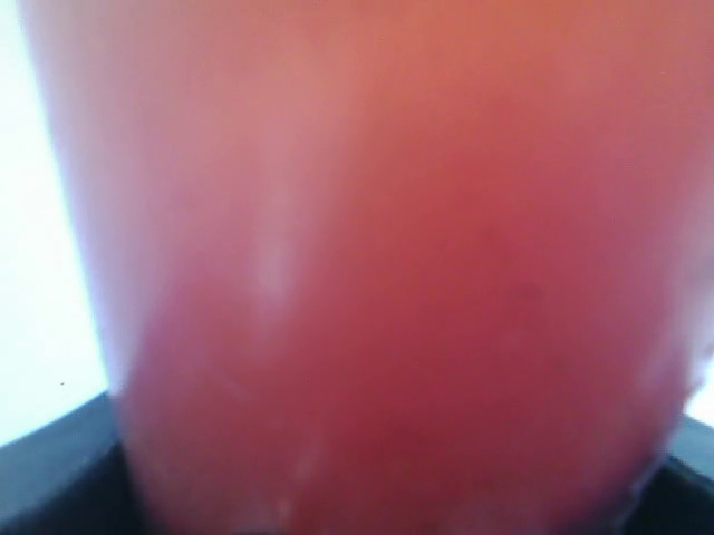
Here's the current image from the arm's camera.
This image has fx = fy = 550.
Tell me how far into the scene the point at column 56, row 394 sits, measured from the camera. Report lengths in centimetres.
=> 37.1cm
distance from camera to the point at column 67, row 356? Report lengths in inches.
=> 14.6in
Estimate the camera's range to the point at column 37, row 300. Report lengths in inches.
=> 13.6in
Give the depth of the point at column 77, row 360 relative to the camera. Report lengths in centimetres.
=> 37.5cm
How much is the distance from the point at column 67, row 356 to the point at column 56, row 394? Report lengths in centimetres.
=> 2.7cm
